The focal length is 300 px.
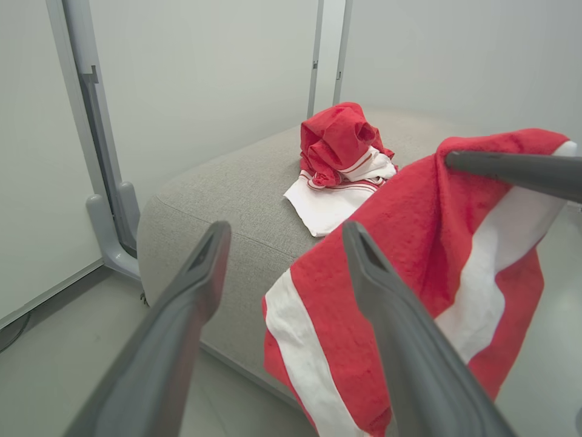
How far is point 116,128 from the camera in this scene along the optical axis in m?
0.658

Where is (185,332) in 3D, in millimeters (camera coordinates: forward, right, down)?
(70, -25, 27)

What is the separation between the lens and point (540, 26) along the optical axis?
892 millimetres

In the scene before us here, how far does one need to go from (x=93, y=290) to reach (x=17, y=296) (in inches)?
6.86

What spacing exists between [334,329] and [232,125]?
919mm

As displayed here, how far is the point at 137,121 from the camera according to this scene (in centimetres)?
69.5

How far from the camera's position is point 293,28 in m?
1.130

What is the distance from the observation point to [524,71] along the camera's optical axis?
0.969 metres

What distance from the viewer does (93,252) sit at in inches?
27.48

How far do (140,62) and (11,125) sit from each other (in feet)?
0.957

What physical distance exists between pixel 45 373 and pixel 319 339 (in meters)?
0.628

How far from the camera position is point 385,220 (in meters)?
0.188

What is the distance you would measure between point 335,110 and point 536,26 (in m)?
1.004

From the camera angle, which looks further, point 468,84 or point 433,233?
point 468,84

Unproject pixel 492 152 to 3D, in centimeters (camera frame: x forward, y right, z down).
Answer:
(16.7, 11.8, -3.9)

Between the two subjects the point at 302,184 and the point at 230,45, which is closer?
the point at 302,184

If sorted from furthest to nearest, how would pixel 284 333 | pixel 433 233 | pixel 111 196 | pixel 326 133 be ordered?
pixel 111 196 → pixel 326 133 → pixel 284 333 → pixel 433 233

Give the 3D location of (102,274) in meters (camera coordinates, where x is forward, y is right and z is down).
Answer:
(0.786, -0.500, 0.149)

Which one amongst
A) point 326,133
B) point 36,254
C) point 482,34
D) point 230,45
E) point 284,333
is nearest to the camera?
point 284,333

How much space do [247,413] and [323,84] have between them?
137.2 centimetres

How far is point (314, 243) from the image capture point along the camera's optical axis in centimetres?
36.2

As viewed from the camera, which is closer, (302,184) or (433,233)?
(433,233)

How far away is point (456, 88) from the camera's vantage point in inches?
43.78
